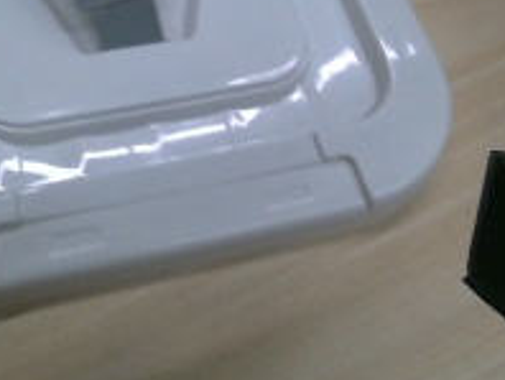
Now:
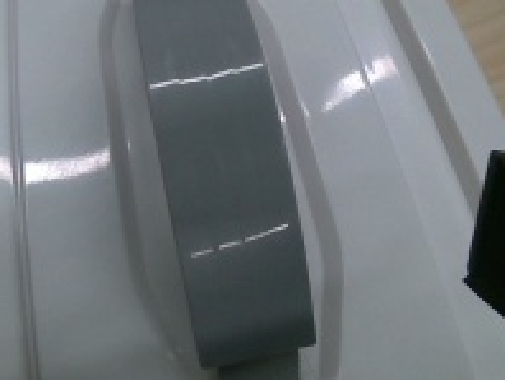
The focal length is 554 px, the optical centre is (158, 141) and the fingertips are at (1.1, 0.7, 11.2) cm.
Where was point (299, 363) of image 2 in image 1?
[163, 25]
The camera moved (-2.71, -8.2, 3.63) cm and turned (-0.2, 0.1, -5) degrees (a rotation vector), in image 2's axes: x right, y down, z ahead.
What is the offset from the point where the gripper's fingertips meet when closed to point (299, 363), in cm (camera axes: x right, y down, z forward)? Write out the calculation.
In image 1: (163, 25)
Lens distortion: small
With the camera's turn undone = (163, 25) rotated by (0.2, -0.1, 5) degrees = (172, 24)
Disparity in y = 24 - 363 = -339 px
Pixels from centre = 24 - 141 = -117 px
Depth = (focal length × move down - pixels from centre × move ahead) / disparity = (554 × (-8.2) - (-117) × 3.63) / (-339) = (-4542.8 - (-424.71)) / (-339) = -4118.09 / (-339) = 12.1 cm
Right of the camera = (x - centre x) × depth / focal length = (299 - 158) × 12.1 / 554 = 3.1 cm
Down from the camera = (y - centre y) × depth / focal length = (363 - 141) × 12.1 / 554 = 4.8 cm
Offset = (right, down, depth) - fingertips = (3.1, 4.8, 12.1) - (1.1, 0.7, 11.2) = (2.0, 4.1, 0.9) cm
Between the fingers? no
